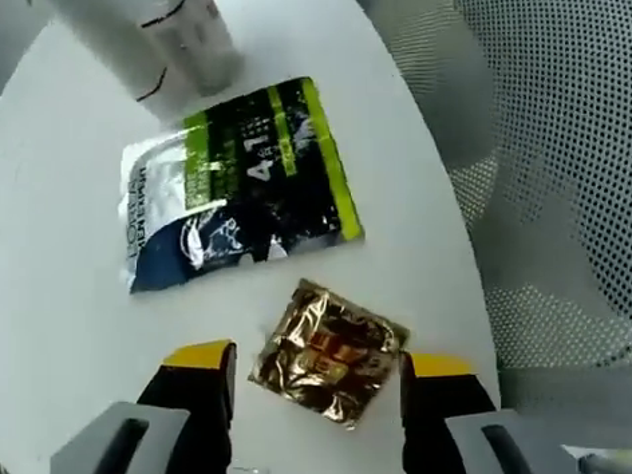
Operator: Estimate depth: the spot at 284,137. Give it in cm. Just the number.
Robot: 16.8
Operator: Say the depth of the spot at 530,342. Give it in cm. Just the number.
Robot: 12.1
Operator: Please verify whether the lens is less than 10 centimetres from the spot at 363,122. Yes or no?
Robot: No
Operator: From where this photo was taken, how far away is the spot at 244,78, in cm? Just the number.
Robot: 19.0
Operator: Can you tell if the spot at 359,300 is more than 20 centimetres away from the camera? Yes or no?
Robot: No
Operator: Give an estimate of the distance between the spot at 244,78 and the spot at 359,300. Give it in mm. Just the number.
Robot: 179
